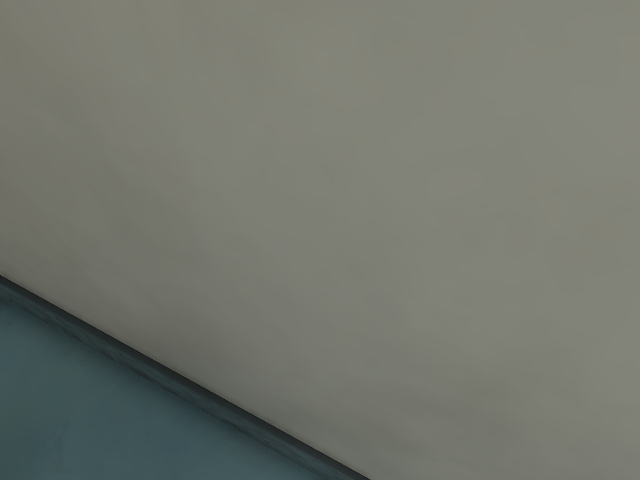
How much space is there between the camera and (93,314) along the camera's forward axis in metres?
0.636

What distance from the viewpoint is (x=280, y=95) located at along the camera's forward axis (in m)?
0.190

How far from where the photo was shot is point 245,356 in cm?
46.9

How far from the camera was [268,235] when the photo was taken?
0.275m

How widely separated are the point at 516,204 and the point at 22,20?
0.801 ft

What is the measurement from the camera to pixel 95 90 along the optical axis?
245 mm

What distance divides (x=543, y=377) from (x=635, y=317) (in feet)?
0.252

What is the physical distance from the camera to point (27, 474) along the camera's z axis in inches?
26.19

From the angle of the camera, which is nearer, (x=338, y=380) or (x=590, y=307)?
(x=590, y=307)

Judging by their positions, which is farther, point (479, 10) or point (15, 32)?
point (15, 32)

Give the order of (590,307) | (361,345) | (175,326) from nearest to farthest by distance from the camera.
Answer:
(590,307) < (361,345) < (175,326)

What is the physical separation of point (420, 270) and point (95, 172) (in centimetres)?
22.5

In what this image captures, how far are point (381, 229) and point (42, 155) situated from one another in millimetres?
258

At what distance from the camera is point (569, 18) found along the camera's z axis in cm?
12.4

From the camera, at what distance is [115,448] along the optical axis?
2.283 ft

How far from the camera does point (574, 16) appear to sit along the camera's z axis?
12.3 centimetres

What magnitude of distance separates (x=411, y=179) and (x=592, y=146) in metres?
0.066

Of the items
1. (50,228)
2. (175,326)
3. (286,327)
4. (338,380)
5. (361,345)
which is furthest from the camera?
(175,326)

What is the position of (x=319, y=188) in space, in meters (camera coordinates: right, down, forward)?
(0.000, -0.024, 0.222)

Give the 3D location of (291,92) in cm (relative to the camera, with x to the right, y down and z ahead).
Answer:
(-1.1, -5.8, 18.6)

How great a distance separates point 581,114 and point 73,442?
0.785 meters

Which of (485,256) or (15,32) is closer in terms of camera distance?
(485,256)

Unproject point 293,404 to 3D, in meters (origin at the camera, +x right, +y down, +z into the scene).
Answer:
(-0.029, 0.182, 0.520)
